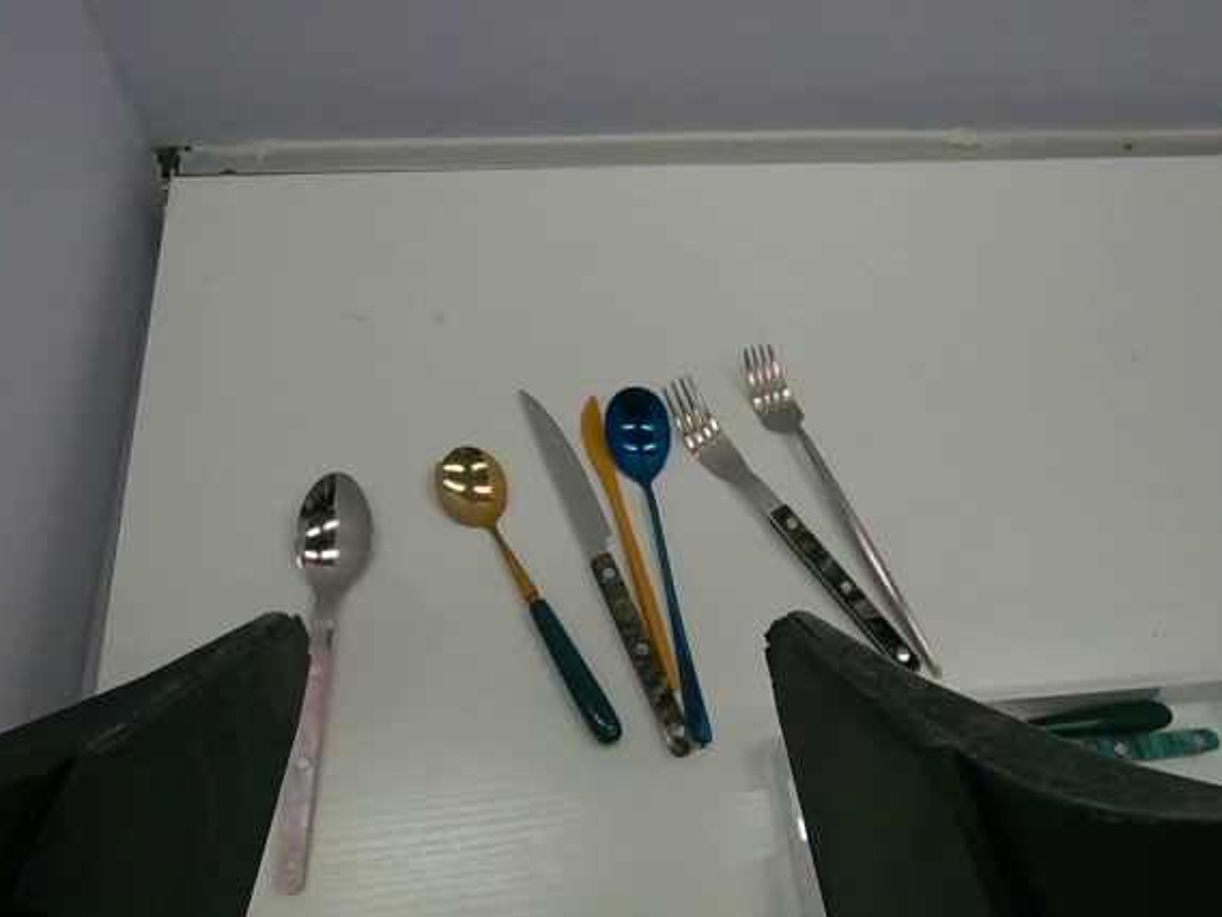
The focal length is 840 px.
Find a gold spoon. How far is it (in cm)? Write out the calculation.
Position in the image: (470, 478)
Edges: (452, 449), (596, 736)
Size in pixels = √((596 - 452)² + (736 - 449)²) = 321 px
Real size ≈ 17.6 cm
Distance = focal length × real size / size in pixels = 840 × 17.6 / 321 = 46.1 cm
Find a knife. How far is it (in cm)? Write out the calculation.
Position in the image: (560, 461)
Edges: (535, 398), (688, 752)
Size in pixels = √((688 - 535)² + (752 - 398)²) = 386 px
Real size ≈ 22.6 cm
Distance = focal length × real size / size in pixels = 840 × 22.6 / 386 = 49.2 cm
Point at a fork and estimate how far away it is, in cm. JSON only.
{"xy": [695, 420], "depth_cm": 51.3}
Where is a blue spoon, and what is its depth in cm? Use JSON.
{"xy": [637, 418], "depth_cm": 48.9}
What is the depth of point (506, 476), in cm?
49.1
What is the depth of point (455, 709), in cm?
42.9
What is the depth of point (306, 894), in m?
0.386
